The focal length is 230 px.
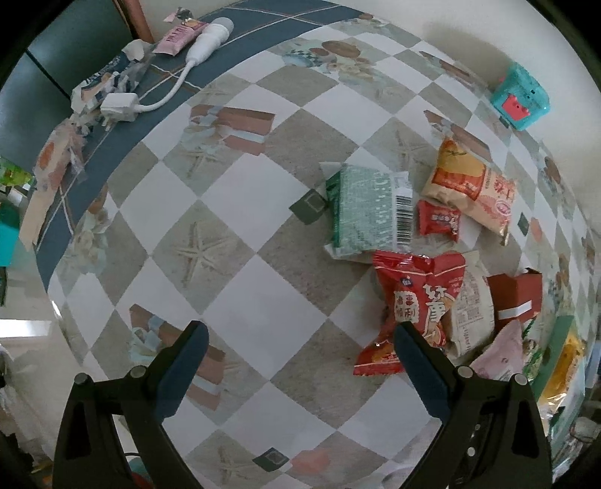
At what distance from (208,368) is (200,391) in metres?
0.022

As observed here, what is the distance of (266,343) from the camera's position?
0.493 feet

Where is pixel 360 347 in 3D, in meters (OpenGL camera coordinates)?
(0.042, -0.063, -0.150)

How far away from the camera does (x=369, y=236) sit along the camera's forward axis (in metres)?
0.135

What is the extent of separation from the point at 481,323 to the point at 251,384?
180mm

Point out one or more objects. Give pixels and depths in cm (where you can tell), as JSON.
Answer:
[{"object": "red bag", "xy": [417, 305], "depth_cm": 12.2}, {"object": "pink tube", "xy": [184, 34]}, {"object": "green pack", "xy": [368, 214], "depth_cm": 13.6}, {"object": "small red sachet", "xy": [437, 222], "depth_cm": 15.3}]

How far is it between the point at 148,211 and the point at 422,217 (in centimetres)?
22.6

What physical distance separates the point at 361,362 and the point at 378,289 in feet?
0.175

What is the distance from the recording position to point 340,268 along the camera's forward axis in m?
0.159

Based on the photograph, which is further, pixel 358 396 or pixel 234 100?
pixel 234 100

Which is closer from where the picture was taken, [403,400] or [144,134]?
[403,400]

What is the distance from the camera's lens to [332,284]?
15.7cm

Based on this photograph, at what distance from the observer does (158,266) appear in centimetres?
15.8

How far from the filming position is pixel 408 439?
135mm

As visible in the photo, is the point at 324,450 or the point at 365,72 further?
the point at 365,72

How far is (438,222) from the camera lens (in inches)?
6.03

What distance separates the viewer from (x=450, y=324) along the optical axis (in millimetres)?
134

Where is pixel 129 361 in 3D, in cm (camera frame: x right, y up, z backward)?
(-14.7, -8.9, -14.5)
